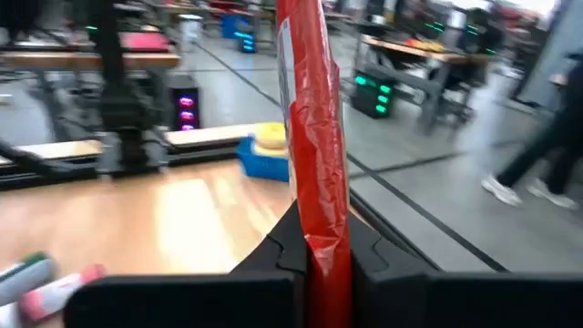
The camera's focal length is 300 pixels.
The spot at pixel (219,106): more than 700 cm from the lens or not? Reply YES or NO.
NO.

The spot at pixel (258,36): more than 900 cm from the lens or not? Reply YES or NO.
NO.

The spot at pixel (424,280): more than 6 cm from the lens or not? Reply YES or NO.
NO.

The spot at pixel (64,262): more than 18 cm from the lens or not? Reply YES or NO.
YES.

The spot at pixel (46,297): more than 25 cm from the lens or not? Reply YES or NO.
YES.

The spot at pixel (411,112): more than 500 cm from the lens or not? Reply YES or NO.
NO.

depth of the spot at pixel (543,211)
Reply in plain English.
The spot at pixel (543,211) is at a depth of 213 cm.

